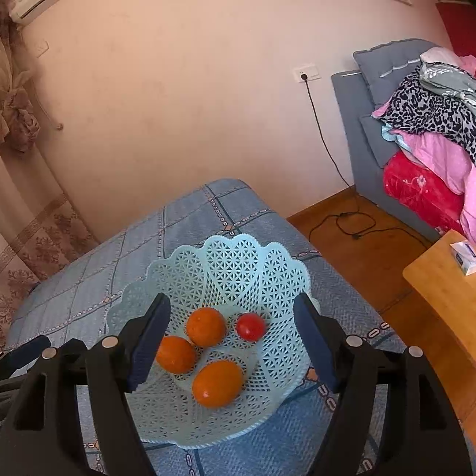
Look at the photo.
[INFO] the red fruit located at (251, 328) breadth: 2.7 centimeters
[INFO] the small orange fruit located at (207, 324) camera range: 19.2 centimeters
[INFO] the pale blue lattice basket-the red fruit located at (251, 328) closer to camera: the red fruit
